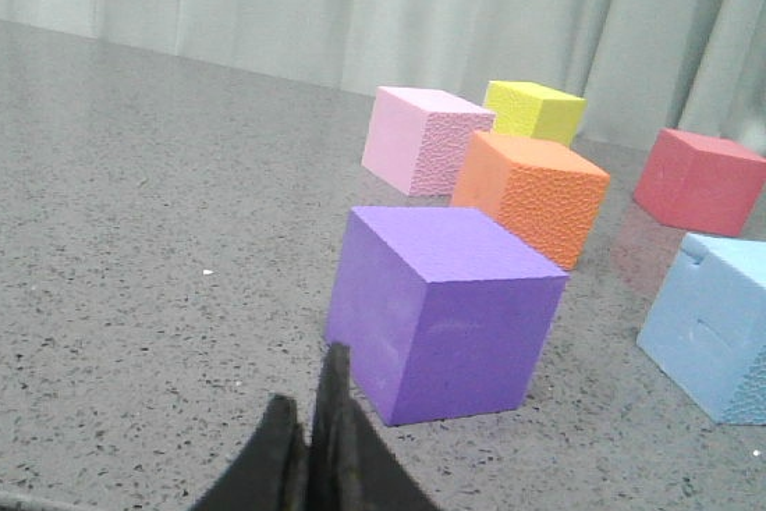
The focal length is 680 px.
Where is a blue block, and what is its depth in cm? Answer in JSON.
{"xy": [702, 333], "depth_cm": 29.2}
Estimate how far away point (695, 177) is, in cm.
49.6
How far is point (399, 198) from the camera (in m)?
0.460
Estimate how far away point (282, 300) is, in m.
0.307
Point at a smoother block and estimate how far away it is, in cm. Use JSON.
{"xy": [421, 127], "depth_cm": 44.7}
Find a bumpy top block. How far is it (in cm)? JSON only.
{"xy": [535, 110], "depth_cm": 56.4}
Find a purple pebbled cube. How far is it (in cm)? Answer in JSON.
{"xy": [442, 308], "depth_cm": 22.2}
